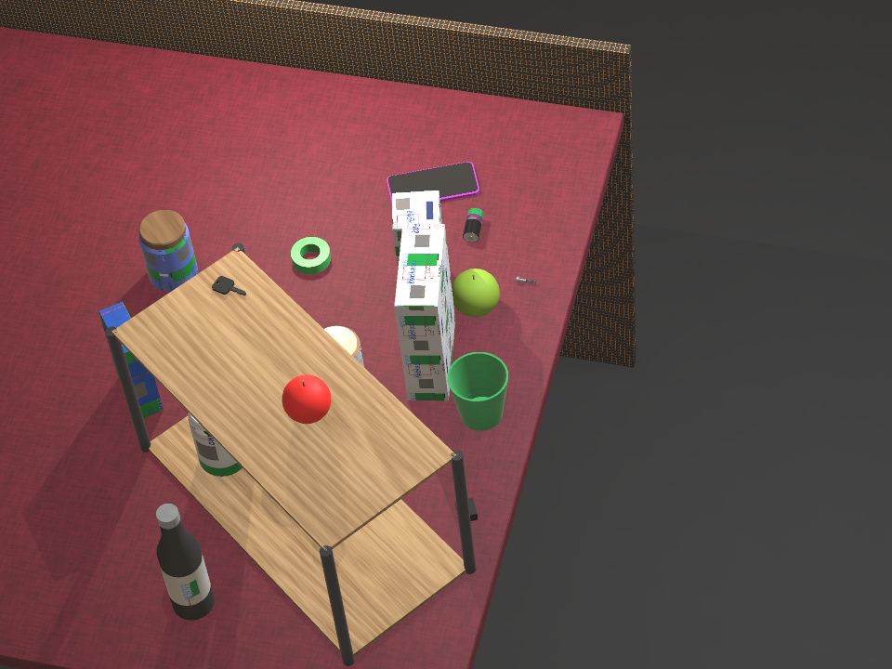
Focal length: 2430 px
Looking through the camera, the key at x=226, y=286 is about 3.41 m away.
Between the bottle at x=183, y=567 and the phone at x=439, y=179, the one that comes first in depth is the bottle.
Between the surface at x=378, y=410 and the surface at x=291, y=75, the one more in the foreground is the surface at x=378, y=410.
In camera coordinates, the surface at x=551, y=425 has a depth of 4.43 m.
